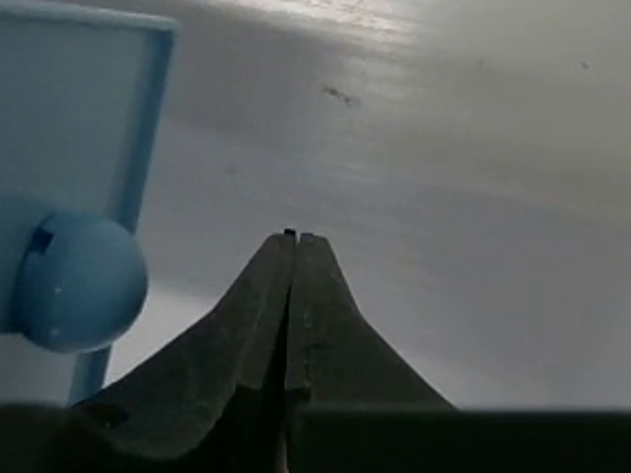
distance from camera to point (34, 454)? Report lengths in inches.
1.3 inches

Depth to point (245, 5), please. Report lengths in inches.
8.7 inches

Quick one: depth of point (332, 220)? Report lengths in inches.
9.1 inches

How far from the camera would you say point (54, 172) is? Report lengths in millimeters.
112 millimeters

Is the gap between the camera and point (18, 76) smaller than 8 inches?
Yes

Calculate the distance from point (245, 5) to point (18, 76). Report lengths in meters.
0.136 meters

